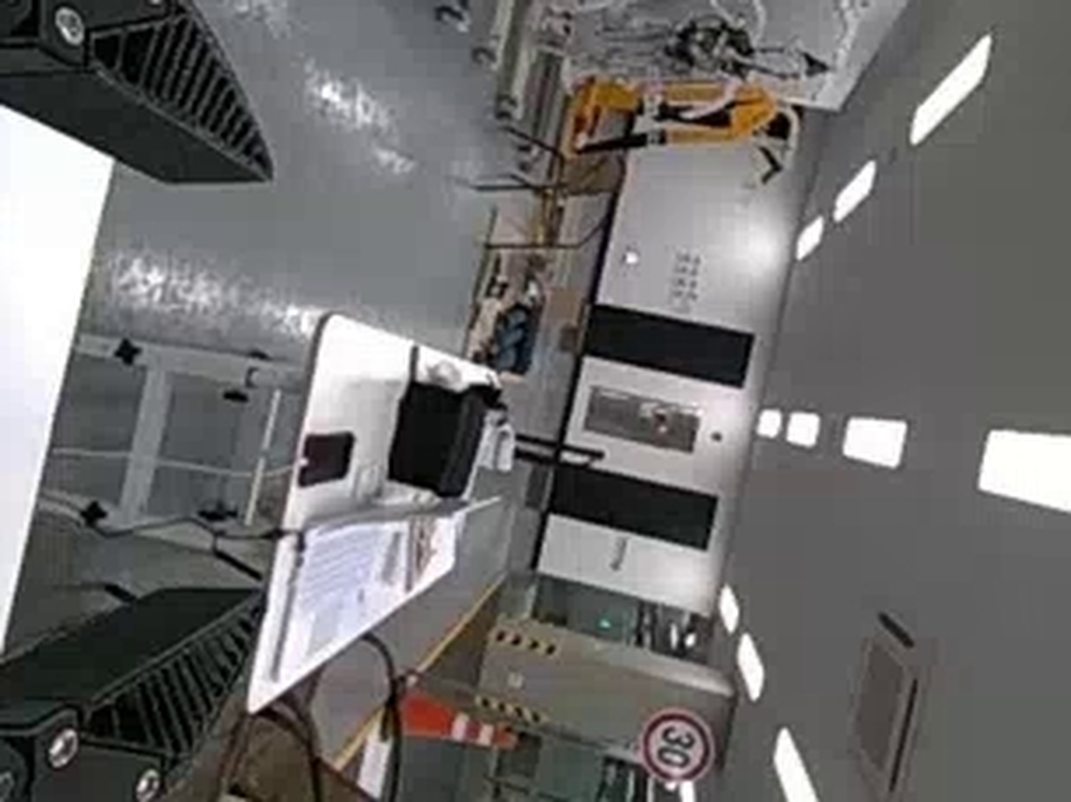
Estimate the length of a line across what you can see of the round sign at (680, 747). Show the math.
Actual size ≈ 42.2 cm
Edge pixels: (642, 747), (712, 747)
Size in pixels = 712 - 642 = 70 px
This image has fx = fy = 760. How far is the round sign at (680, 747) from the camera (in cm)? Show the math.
Distance = focal length * actual size / size in pixels = 760 * 42.2 / 70 = 458.2 cm
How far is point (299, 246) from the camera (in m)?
2.377
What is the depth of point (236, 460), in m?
2.264
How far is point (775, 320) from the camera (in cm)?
967.2
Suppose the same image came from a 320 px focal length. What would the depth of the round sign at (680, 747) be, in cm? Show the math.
Distance = focal length * actual size / size in pixels = 320 * 42.2 / 70 = 192.9 cm
